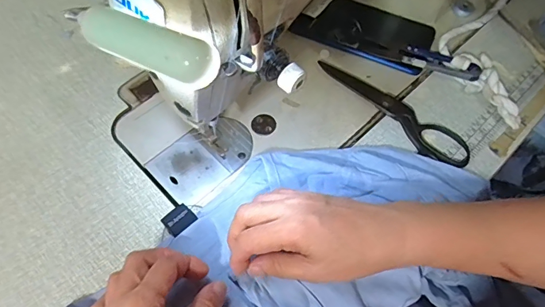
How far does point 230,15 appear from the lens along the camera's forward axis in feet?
0.732

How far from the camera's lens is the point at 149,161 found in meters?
0.388

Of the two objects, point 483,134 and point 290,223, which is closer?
point 290,223

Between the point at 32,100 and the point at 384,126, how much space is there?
0.355 metres

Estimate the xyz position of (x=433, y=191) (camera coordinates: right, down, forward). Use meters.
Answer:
(0.143, 0.033, 0.365)

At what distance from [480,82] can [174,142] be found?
317 mm

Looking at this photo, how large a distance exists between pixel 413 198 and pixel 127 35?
10.55 inches

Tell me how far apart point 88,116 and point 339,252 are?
0.281m

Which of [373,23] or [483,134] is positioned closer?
[483,134]

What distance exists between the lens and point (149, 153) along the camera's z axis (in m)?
0.391

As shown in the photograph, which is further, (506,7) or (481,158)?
(506,7)

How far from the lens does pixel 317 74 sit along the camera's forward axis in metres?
0.435

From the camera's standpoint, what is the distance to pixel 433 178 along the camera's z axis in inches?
14.65

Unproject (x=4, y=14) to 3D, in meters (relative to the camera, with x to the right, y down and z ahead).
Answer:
(-0.310, -0.161, 0.476)

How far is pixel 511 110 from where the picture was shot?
1.321 feet

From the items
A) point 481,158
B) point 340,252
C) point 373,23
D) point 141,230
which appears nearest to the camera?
point 340,252

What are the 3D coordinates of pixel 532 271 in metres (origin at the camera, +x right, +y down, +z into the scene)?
(0.194, 0.088, 0.307)

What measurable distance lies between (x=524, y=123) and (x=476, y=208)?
0.523 ft

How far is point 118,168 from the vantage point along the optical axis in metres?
0.380

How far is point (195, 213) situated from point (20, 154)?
0.579ft

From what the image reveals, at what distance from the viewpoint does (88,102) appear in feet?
1.369

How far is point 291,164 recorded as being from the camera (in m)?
0.374

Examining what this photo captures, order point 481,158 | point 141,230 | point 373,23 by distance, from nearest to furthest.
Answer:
point 141,230
point 481,158
point 373,23
